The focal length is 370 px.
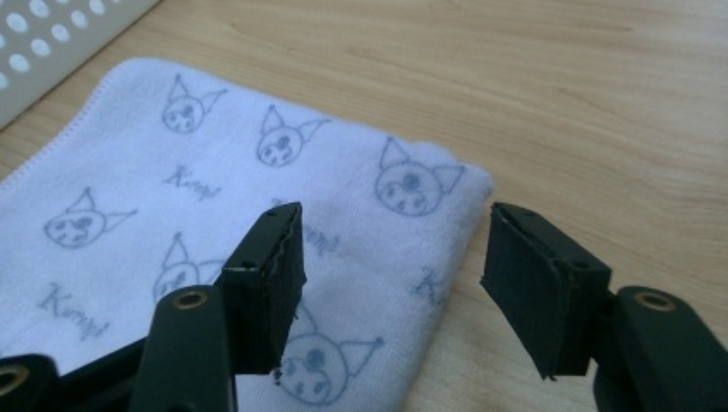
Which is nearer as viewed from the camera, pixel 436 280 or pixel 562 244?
pixel 562 244

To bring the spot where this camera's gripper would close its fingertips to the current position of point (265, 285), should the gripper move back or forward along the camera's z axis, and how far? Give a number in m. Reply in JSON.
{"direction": "back", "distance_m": 0.044}

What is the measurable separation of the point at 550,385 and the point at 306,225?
89mm

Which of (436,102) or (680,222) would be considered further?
(436,102)

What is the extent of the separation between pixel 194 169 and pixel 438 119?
10.9 centimetres

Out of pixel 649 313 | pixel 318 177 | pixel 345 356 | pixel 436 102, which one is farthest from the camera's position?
pixel 436 102

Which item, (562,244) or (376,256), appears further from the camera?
(376,256)

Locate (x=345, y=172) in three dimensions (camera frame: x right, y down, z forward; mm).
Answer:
(-5, -11, 122)

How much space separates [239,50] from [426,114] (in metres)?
0.128

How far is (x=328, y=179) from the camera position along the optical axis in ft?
0.403

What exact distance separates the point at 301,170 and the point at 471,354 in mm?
82

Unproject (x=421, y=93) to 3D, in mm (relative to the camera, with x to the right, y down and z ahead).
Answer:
(30, -57, 186)

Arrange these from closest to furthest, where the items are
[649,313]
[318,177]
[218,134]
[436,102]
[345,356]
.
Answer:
[649,313], [345,356], [318,177], [218,134], [436,102]

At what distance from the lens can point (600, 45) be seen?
0.621 feet

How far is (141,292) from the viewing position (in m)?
0.119

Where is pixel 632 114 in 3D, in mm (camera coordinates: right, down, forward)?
(119, -41, 163)

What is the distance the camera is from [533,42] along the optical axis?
197mm

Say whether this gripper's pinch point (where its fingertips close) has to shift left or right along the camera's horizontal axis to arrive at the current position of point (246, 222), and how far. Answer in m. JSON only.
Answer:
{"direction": "left", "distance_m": 0.047}

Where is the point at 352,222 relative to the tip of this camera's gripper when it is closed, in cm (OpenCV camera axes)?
(-1.2, -0.3, 0.4)

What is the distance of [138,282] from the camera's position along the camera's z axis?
0.121m

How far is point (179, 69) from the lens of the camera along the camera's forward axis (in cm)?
16.2

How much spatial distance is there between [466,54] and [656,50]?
9.1 centimetres

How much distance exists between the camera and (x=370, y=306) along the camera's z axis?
10.5 centimetres

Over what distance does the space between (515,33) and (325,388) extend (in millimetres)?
201

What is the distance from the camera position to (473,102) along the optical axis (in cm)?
17.9

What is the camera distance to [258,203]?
126 mm

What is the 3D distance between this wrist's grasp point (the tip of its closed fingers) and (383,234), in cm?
0.3
